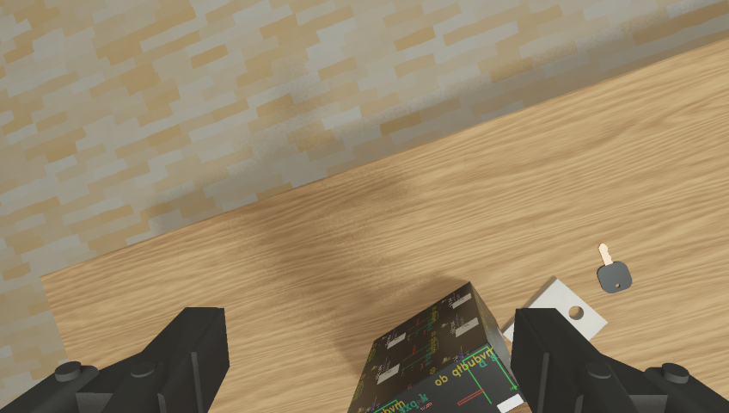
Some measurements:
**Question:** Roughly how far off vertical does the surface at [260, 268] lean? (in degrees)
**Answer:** 90 deg

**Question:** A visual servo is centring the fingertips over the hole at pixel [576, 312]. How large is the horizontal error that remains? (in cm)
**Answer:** 17 cm

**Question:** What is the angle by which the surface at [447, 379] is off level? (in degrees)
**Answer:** 0 deg

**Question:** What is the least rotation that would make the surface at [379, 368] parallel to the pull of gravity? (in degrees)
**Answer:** 0 deg

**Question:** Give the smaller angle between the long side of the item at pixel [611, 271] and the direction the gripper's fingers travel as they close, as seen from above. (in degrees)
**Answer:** 68 deg

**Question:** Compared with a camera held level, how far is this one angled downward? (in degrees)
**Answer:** 80 deg

